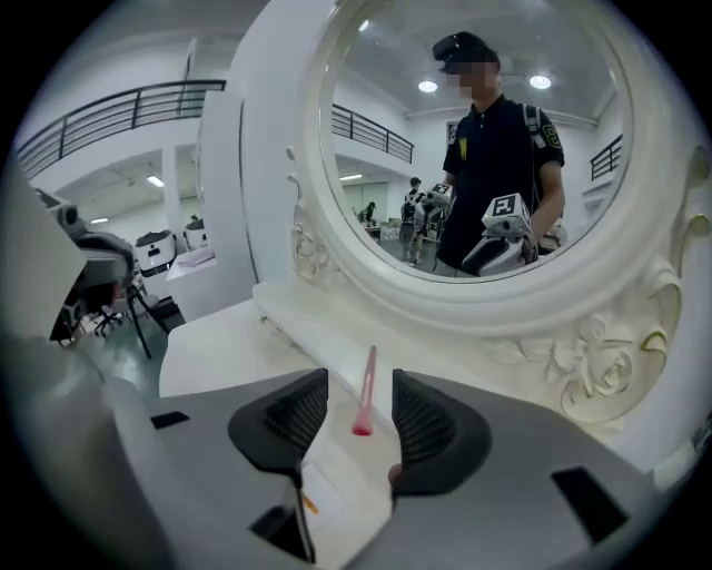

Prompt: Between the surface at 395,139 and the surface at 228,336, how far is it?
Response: ~5596 millimeters

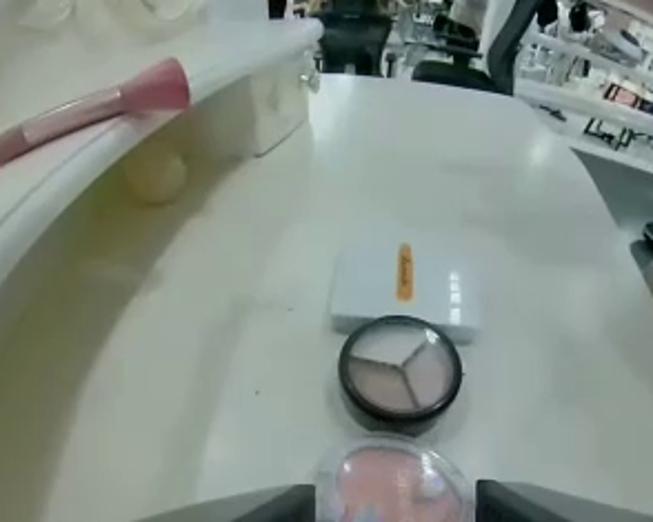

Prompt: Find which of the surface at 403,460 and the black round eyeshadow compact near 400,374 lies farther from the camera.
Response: The black round eyeshadow compact near 400,374

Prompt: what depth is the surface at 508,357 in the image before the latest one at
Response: ~139 millimeters

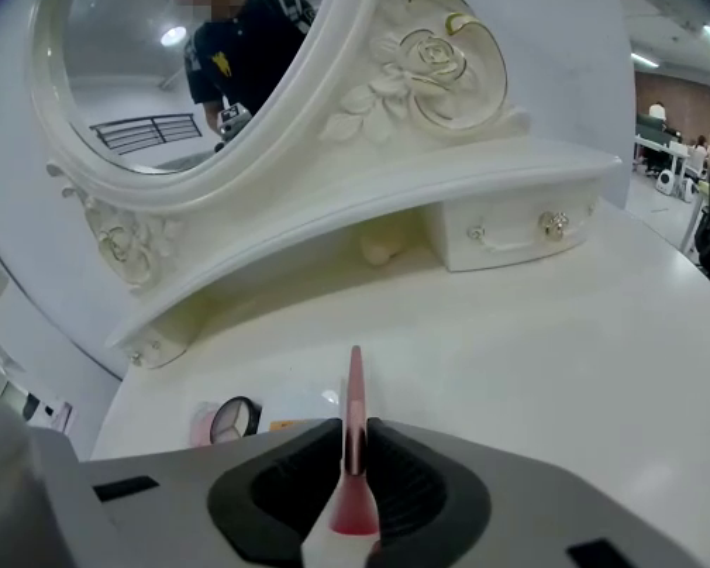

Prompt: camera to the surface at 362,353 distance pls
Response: ~160 millimeters

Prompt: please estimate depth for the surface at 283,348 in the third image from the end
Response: ~337 millimeters

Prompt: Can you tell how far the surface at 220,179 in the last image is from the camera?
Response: ~219 millimeters

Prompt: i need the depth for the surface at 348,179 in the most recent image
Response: ~237 millimeters

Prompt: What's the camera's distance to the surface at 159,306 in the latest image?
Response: ~197 millimeters

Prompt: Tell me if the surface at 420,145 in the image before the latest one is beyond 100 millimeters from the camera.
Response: Yes

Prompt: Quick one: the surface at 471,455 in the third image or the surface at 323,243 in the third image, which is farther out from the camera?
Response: The surface at 323,243 in the third image

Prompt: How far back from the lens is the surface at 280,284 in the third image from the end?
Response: ~415 millimeters

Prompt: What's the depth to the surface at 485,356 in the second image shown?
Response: ~140 millimeters

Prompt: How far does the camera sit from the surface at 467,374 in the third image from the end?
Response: ~179 millimeters

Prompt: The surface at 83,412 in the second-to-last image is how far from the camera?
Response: ~132 millimeters

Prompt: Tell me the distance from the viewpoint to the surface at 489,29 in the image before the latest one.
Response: ~1821 millimeters

